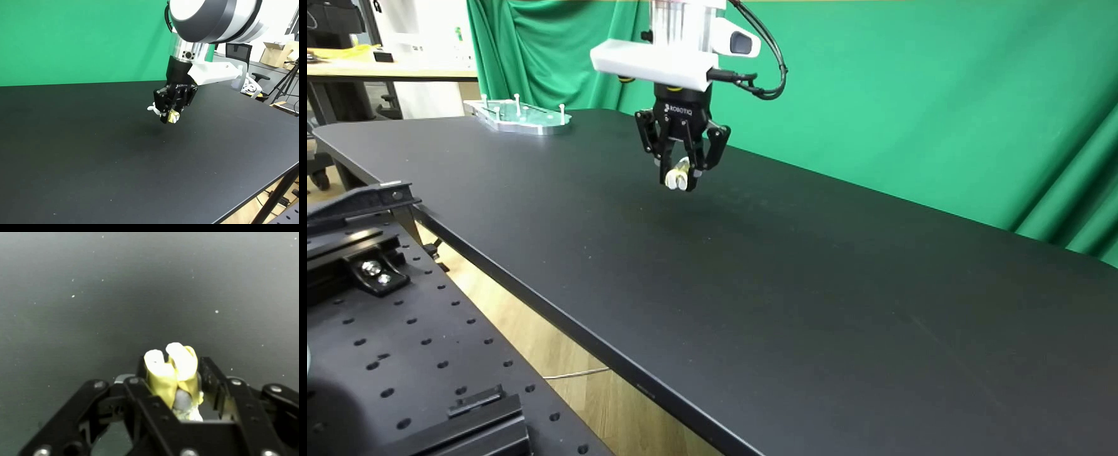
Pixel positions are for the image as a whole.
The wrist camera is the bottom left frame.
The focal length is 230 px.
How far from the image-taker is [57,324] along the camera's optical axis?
19.6cm

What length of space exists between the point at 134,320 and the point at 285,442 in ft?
0.436

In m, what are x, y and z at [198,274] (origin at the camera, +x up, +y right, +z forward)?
(0.056, 0.038, 0.185)

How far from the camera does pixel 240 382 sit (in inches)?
5.16

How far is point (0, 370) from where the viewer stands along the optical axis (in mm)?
212

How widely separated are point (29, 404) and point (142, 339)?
13.8 centimetres

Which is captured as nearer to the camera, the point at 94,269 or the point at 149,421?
the point at 149,421

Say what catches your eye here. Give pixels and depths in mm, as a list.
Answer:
- white bunny doll (165, 379): 144 mm

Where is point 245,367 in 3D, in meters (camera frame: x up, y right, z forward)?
(-0.022, 0.090, 0.222)

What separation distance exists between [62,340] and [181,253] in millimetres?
125

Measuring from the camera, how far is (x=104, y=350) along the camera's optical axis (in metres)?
0.208

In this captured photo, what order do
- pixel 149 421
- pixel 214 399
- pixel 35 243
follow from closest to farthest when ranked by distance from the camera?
pixel 149 421, pixel 214 399, pixel 35 243

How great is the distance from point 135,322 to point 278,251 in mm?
123

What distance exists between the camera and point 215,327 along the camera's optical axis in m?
0.204

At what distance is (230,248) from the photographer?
179mm

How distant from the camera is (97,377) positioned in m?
0.219

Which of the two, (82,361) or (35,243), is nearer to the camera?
(35,243)

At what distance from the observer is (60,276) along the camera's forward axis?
0.180 metres
